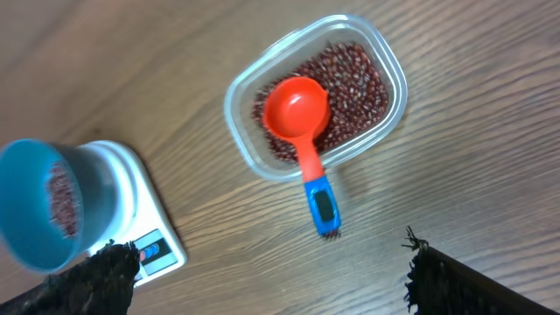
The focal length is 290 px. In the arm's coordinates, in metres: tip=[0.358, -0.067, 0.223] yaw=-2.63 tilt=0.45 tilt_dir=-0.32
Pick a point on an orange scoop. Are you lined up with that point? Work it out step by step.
Orange scoop: pixel (296, 105)
Where the gripper would land: (344, 167)
Offset right in the image ≈ -0.047 m
Offset up in the image ≈ 0.067 m
Image right, in the arm's axes = (cos(yaw), sin(yaw)) = (cos(-2.63), sin(-2.63)) = (-0.872, -0.490)
Image up, in the arm's axes = (-sin(yaw), cos(yaw)) = (0.490, -0.872)
Move = offset right * image right + offset up * image up = -0.047 * (-0.872, -0.490) + 0.067 * (0.490, -0.872) = (0.074, -0.035) m
Target = tip + move = (0.358, -0.067) + (0.074, -0.035) = (0.432, -0.102) m
Distance to move = sqrt(0.074^2 + (-0.035)^2) = 0.082 m
Lined up (within 0.02 m)? 0.082 >= 0.02, so no
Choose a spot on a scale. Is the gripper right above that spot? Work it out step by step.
Scale: pixel (138, 226)
Where the gripper would land: (344, 167)
Offset right in the image ≈ -0.277 m
Offset up in the image ≈ -0.095 m
Image right, in the arm's axes = (cos(yaw), sin(yaw)) = (cos(-2.63), sin(-2.63)) = (-0.872, -0.490)
Image up, in the arm's axes = (-sin(yaw), cos(yaw)) = (0.490, -0.872)
Move = offset right * image right + offset up * image up = -0.277 * (-0.872, -0.490) + (-0.095) * (0.490, -0.872) = (0.195, 0.219) m
Target = tip + move = (0.358, -0.067) + (0.195, 0.219) = (0.553, 0.152) m
Distance to move = sqrt(0.195^2 + 0.219^2) = 0.293 m
Lined up (within 0.02 m)? 0.293 >= 0.02, so no
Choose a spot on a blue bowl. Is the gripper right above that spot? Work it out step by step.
Blue bowl: pixel (39, 246)
Where the gripper would land: (344, 167)
Offset right in the image ≈ -0.395 m
Offset up in the image ≈ -0.119 m
Image right, in the arm's axes = (cos(yaw), sin(yaw)) = (cos(-2.63), sin(-2.63)) = (-0.872, -0.490)
Image up, in the arm's axes = (-sin(yaw), cos(yaw)) = (0.490, -0.872)
Move = offset right * image right + offset up * image up = -0.395 * (-0.872, -0.490) + (-0.119) * (0.490, -0.872) = (0.286, 0.297) m
Target = tip + move = (0.358, -0.067) + (0.286, 0.297) = (0.644, 0.230) m
Distance to move = sqrt(0.286^2 + 0.297^2) = 0.412 m
Lined up (within 0.02 m)? 0.412 >= 0.02, so no
